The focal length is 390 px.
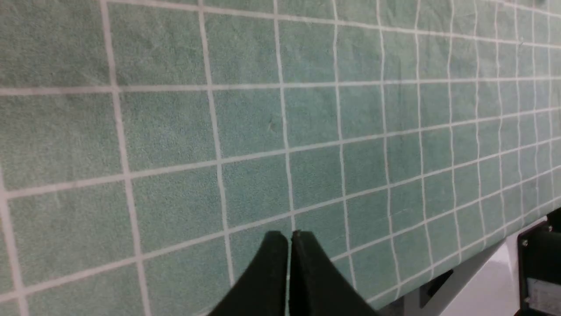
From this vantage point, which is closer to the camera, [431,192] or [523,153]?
[431,192]

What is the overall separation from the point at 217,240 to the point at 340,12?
16.5cm

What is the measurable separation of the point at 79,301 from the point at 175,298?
0.05 metres

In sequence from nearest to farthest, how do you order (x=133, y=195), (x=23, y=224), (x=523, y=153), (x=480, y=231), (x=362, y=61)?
1. (x=23, y=224)
2. (x=133, y=195)
3. (x=362, y=61)
4. (x=480, y=231)
5. (x=523, y=153)

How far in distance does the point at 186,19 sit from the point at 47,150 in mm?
89

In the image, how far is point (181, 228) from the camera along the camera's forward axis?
203 mm

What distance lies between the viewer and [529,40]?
446mm

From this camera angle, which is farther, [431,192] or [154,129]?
[431,192]

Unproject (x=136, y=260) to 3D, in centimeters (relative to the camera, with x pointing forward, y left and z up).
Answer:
(19.0, 7.0, -4.6)

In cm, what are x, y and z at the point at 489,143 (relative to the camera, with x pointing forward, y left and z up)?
(40.0, -20.8, 2.0)

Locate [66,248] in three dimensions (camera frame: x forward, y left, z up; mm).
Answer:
(171, 93, -37)

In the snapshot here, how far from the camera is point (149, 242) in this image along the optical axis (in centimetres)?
19.3

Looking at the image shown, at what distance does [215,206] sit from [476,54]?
0.985 ft

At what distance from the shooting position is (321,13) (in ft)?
0.82

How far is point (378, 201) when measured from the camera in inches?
11.71

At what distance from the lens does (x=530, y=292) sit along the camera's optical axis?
1.592ft

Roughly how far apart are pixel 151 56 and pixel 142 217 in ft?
0.25

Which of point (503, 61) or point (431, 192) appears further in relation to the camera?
point (503, 61)

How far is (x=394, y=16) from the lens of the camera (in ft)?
0.97

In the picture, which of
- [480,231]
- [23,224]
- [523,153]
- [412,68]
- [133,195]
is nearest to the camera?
[23,224]

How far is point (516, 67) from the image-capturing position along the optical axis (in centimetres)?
42.9

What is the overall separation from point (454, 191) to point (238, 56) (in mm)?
249

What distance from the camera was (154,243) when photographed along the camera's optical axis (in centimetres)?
19.4
